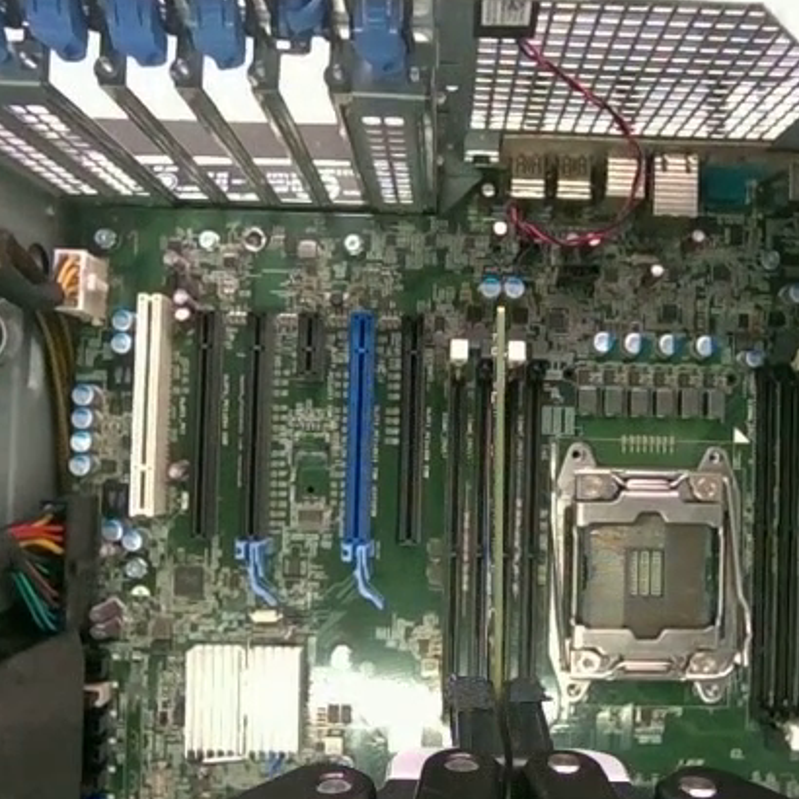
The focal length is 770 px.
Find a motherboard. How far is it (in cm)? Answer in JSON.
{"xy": [406, 455], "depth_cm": 30.7}
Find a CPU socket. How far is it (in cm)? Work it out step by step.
Location: (647, 593)
Edge pixels: (650, 470), (650, 679)
Size in the image = 679 - 470 = 209 px
Physical size ≈ 8.3 cm
Depth = focal length · physical size / size in the image = 770 · 8.3 / 209 = 30.6 cm
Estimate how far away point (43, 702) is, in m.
0.252
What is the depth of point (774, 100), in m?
0.243
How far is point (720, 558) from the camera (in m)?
0.304
